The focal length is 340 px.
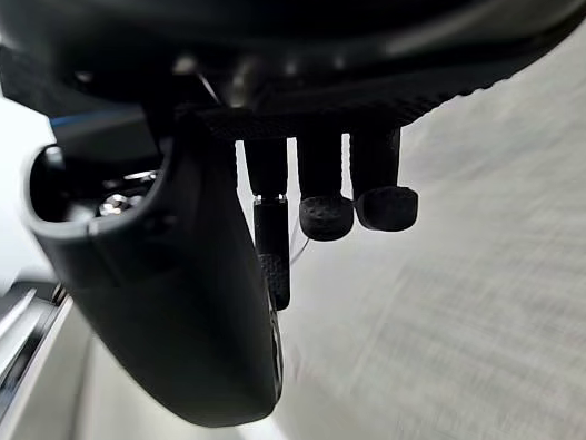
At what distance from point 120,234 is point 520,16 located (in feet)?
0.205

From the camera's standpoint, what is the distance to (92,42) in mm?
45

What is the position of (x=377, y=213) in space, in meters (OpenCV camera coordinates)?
(0.033, -0.002, 0.133)

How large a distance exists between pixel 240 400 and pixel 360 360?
2.467ft

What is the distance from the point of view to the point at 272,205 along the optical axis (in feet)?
0.464

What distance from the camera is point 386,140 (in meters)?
0.123

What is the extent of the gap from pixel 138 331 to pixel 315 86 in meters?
0.050

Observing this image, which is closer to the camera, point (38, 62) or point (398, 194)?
point (38, 62)

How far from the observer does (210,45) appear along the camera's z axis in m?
0.048

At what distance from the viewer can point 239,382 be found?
0.222 ft

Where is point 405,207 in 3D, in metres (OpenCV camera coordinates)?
(0.044, -0.005, 0.134)

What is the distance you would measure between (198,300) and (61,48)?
0.041 meters

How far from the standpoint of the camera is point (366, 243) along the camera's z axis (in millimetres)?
1008

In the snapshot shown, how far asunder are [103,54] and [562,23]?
0.209 feet

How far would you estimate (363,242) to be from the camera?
1.031 meters

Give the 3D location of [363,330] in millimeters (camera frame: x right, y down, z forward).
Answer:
(168, 265, 799)

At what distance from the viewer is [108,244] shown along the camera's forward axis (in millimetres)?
48

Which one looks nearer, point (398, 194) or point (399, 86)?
point (399, 86)

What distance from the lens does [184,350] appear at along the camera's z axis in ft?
0.195

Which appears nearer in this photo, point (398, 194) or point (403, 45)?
point (403, 45)
